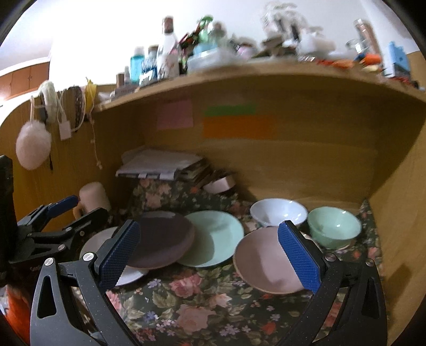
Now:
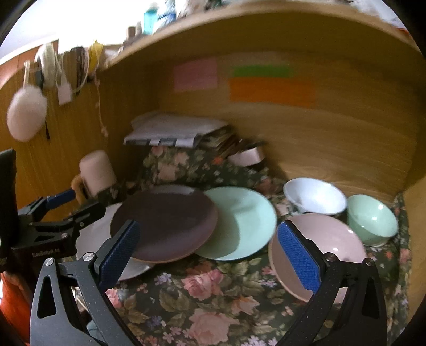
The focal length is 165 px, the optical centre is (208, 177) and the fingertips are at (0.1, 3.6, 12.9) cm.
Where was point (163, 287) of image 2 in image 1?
[155, 290]
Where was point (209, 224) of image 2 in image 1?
[189, 239]
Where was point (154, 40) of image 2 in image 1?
[139, 96]
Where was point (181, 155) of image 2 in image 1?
[164, 186]
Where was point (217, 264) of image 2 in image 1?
[196, 270]
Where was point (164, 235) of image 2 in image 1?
[154, 250]
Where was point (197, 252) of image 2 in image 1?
[180, 262]
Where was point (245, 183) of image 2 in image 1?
[218, 207]
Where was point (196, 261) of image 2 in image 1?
[180, 269]
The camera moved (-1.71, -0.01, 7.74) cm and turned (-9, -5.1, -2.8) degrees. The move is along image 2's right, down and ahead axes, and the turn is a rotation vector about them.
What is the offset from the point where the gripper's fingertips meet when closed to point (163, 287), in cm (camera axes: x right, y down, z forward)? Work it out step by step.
In image 1: (155, 290)
Lens distortion: too large to triangulate
Depth: about 18.7 cm
Right of the camera: about -6.4 cm
Down from the camera: about 15.5 cm
Offset = (right, down, depth) - fingertips = (-6.4, 15.5, 18.7) - (0.1, 3.6, 12.9) = (-6.5, 11.9, 5.8) cm
Between the fingers? no
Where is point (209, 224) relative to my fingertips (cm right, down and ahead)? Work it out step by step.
In image 1: (189, 239)
Lens distortion: too large to triangulate
Depth: about 25.6 cm
Right of the camera: about 0.2 cm
Down from the camera: about 7.5 cm
Offset = (right, down, depth) - fingertips = (0.2, 7.5, 25.6) - (0.1, 3.6, 12.9) = (0.1, 3.9, 12.7) cm
Between the fingers? no
